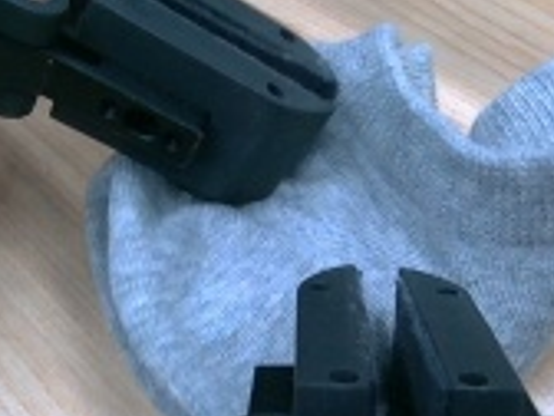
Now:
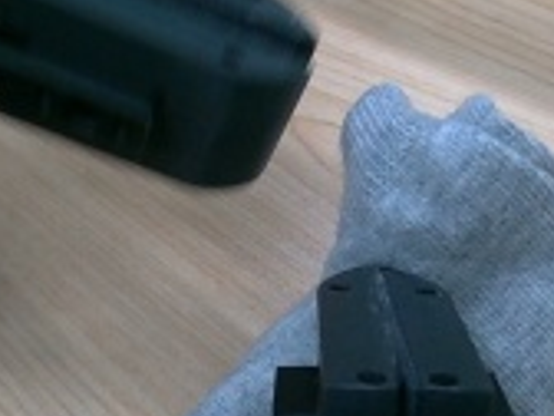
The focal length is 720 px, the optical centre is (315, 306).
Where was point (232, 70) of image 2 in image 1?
moved
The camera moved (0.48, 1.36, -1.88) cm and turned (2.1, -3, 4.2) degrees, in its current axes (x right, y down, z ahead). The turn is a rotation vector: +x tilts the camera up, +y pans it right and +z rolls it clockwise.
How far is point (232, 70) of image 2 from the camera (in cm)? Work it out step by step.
Same point in image 1: it moved, so can't triangulate
Depth ≈ 9.3 cm
